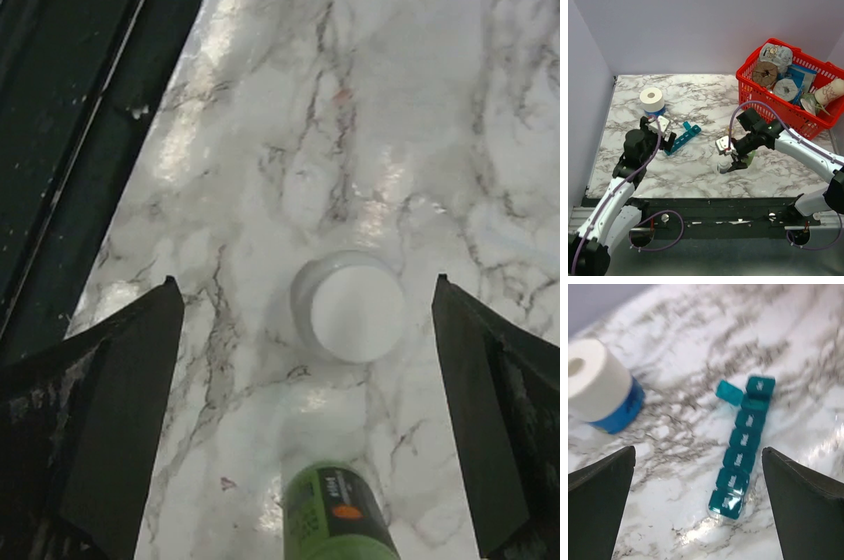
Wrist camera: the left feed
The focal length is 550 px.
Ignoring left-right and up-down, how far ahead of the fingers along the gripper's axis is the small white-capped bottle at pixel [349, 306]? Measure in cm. 3.4
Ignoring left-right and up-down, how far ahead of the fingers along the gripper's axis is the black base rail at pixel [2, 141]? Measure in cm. 14.3
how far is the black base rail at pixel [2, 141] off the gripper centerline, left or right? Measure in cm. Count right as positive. -16.8
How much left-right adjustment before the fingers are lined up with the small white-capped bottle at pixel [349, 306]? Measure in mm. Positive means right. 15
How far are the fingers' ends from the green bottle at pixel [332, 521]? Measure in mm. 130
